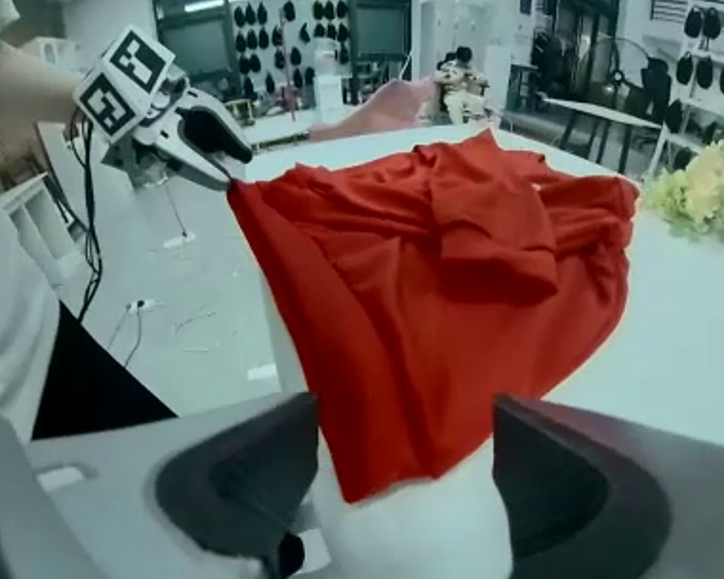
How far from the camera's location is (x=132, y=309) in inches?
56.89

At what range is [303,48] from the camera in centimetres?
320.6

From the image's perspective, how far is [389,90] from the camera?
134.8cm

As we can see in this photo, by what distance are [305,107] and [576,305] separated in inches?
180.20

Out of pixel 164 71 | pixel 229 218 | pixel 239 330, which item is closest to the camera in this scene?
pixel 164 71

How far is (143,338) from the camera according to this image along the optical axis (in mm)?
1307

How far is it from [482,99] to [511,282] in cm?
381.4

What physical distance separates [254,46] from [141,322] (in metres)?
3.81

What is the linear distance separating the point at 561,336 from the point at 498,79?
16.631ft

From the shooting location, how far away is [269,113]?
142.92 inches

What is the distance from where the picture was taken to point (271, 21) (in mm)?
2873

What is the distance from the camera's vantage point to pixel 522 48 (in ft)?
11.55

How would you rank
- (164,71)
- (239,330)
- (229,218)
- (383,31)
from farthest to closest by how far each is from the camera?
(383,31) → (229,218) → (239,330) → (164,71)

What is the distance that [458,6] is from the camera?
2721mm

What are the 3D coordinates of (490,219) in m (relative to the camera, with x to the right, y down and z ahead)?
(0.126, -0.067, 0.259)

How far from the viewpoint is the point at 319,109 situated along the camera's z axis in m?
3.41

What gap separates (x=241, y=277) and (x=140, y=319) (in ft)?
1.98

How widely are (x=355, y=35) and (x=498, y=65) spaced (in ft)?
7.36

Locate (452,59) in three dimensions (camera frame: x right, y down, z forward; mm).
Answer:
(1139, -3040, 2992)

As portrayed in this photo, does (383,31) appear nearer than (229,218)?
No

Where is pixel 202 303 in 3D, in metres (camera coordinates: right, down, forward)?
(-0.834, 0.086, 1.447)

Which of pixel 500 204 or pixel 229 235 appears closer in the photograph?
pixel 500 204

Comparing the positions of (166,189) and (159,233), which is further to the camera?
(166,189)
